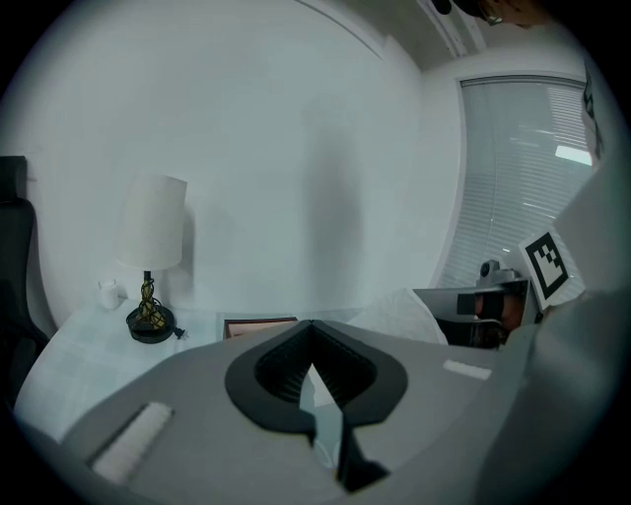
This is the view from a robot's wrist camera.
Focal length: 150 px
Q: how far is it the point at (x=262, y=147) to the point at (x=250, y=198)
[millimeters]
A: I get 153mm.
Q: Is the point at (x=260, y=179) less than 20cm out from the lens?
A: no
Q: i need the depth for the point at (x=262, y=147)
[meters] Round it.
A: I'd say 0.36m.
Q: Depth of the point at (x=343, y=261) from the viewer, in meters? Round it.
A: Roughly 0.64m.
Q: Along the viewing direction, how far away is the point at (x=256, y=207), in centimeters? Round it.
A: About 41cm from the camera.
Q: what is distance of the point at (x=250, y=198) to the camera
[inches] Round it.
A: 15in, roughly.
